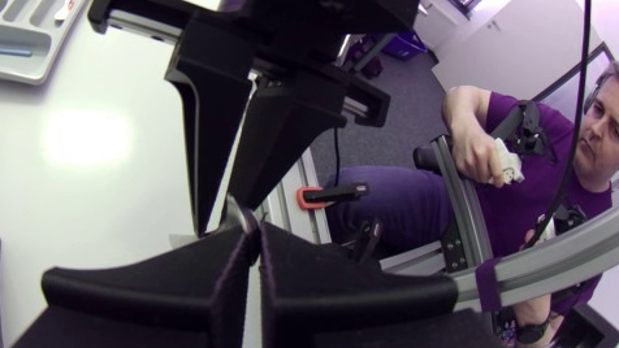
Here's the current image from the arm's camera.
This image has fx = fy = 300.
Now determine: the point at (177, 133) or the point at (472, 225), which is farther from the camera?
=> The point at (472, 225)
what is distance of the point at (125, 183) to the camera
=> 290 mm
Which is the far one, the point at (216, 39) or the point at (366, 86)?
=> The point at (366, 86)
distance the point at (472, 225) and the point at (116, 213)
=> 635 mm
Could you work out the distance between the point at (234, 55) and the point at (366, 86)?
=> 82 mm
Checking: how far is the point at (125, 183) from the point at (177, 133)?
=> 100 mm
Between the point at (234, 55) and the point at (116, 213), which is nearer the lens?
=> The point at (234, 55)
